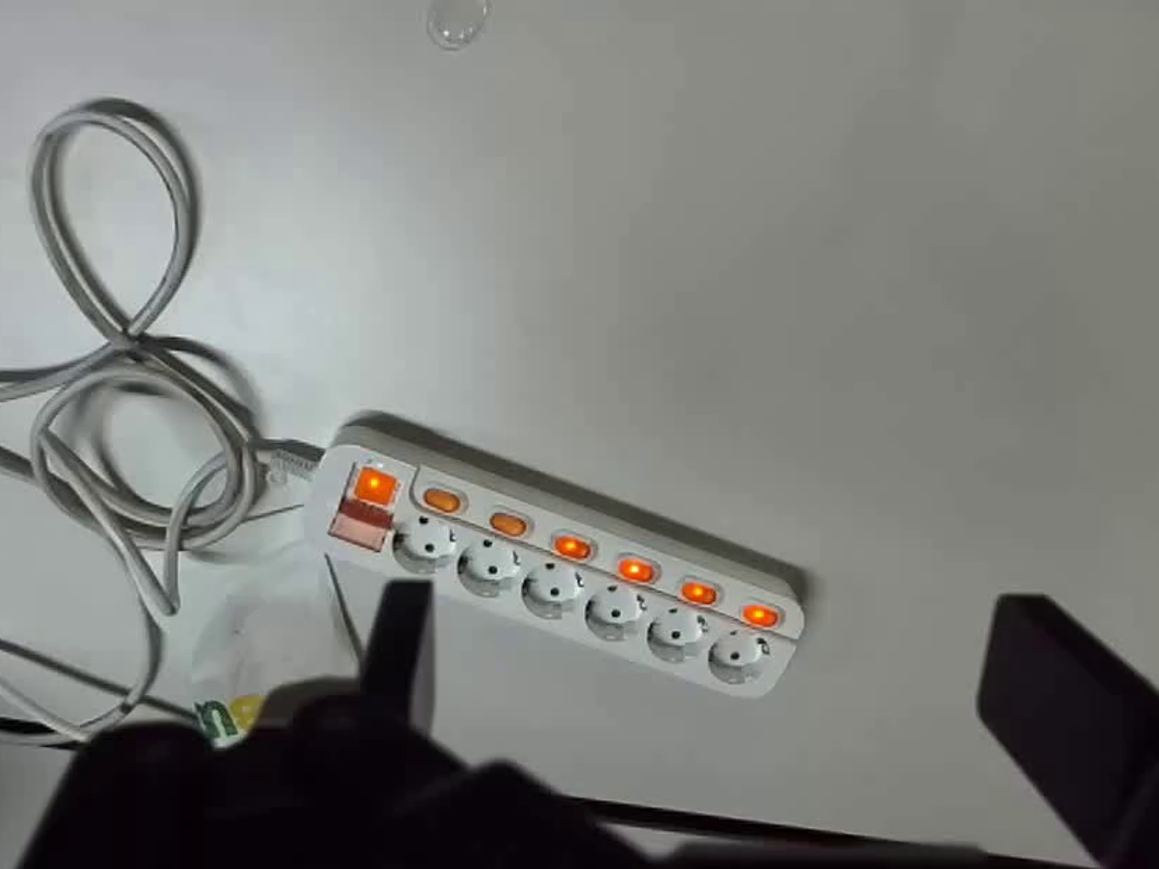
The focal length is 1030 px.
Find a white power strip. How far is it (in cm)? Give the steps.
Pixel: (520, 551)
Endpoints: (316, 475), (798, 641)
Size in pixels = sqrt((798 - 316)**2 + (641 - 475)**2) = 510 px
Real size ~ 31.5 cm
Depth = focal length * real size / size in pixels = 1030 * 31.5 / 510 = 63.6 cm
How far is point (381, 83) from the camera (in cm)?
55.3
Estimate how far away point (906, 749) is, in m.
0.723
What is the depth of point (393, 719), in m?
0.117
